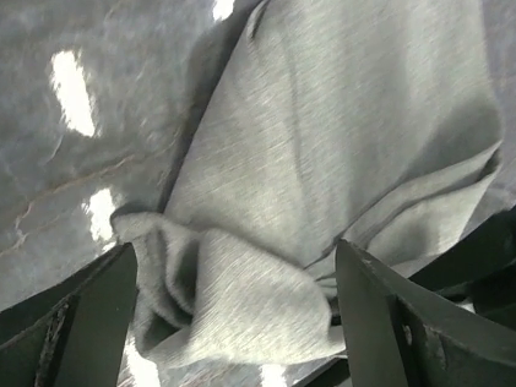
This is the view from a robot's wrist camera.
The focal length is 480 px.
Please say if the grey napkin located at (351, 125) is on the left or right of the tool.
Confirmed: right.
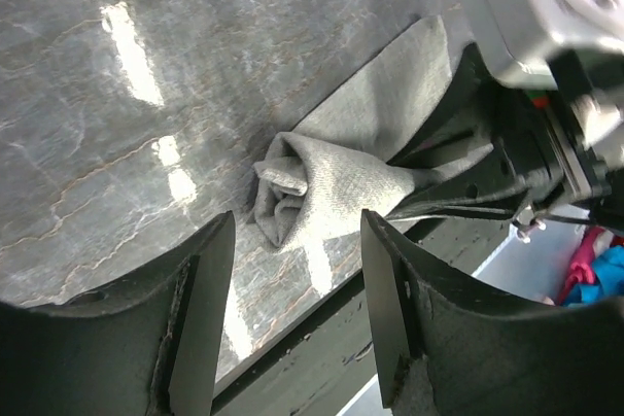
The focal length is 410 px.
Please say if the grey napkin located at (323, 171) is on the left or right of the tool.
Confirmed: right.
